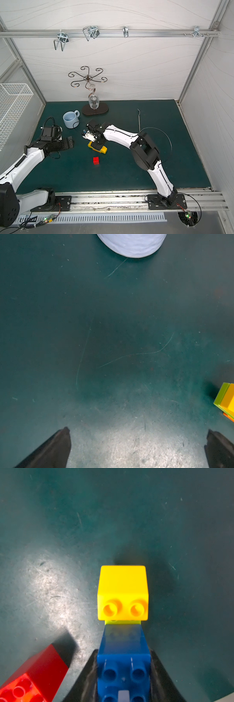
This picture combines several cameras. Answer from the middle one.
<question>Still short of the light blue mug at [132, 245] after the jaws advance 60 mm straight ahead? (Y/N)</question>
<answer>Y</answer>
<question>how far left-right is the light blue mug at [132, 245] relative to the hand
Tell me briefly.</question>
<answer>8 mm left, roughly.</answer>
